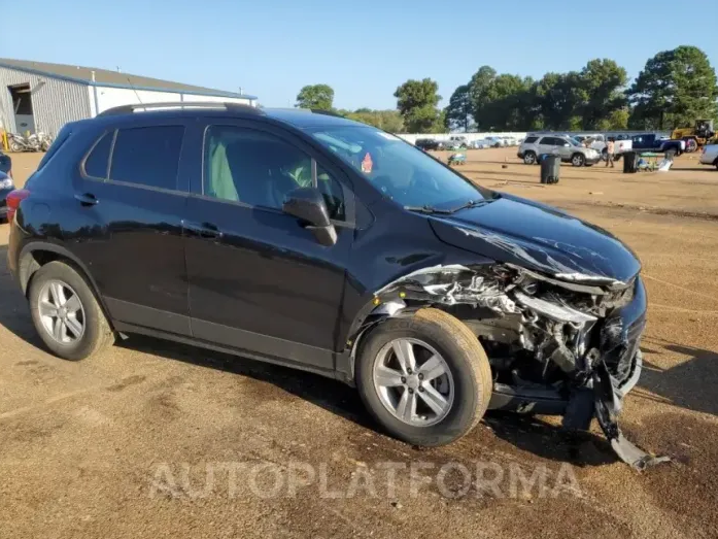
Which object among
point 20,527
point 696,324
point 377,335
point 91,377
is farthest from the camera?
point 696,324

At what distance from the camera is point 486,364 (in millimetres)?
3258

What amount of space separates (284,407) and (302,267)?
0.98 meters

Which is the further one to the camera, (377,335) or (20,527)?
(377,335)

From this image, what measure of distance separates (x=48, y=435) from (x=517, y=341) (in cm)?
279

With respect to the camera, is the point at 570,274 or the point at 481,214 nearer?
the point at 570,274

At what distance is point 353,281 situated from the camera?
342cm

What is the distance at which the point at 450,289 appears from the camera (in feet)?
10.9

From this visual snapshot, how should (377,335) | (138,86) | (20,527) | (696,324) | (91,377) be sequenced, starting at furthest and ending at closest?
(138,86) → (696,324) → (91,377) → (377,335) → (20,527)

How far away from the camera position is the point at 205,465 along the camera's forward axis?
3.25 meters

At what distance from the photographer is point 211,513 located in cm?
285

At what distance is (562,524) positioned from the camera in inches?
109

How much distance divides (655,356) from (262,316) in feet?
10.3

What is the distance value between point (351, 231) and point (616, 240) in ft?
5.88

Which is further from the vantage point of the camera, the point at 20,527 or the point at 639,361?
the point at 639,361

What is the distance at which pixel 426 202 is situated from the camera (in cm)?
379

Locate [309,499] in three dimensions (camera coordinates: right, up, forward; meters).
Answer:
(-0.24, -1.13, 2.96)

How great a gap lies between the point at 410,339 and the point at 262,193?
1.33 meters

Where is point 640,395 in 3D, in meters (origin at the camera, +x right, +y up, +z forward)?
(1.92, -0.86, 4.08)

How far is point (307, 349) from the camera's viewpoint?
12.0 feet

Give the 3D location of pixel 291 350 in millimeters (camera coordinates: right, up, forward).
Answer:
(-423, -506, 3736)

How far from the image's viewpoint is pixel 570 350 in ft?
10.7

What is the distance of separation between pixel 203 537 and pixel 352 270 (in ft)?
5.07
